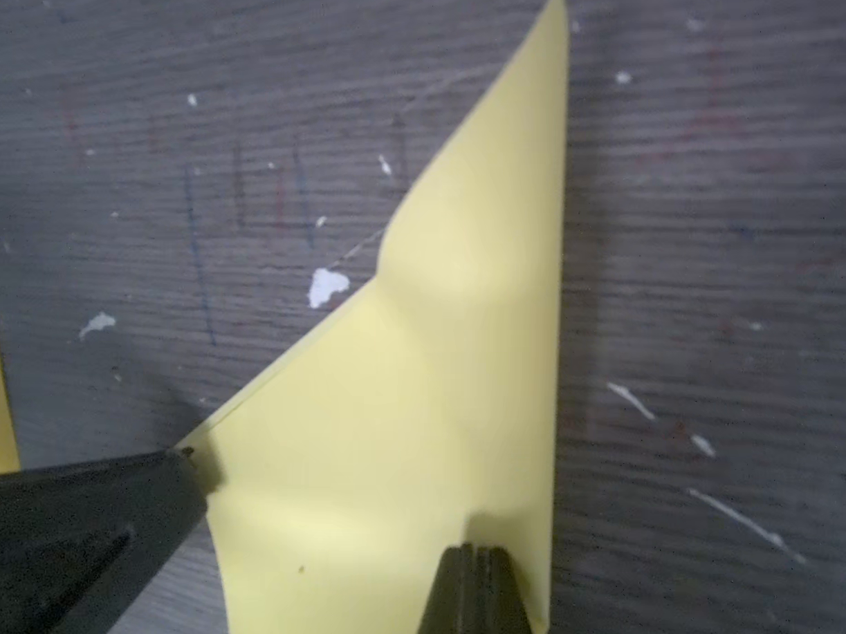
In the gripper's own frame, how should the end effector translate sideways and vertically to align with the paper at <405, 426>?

left: 1.7 centimeters, up: 2.5 centimeters

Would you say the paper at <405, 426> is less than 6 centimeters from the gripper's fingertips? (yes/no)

yes

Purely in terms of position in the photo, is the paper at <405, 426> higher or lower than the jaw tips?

higher

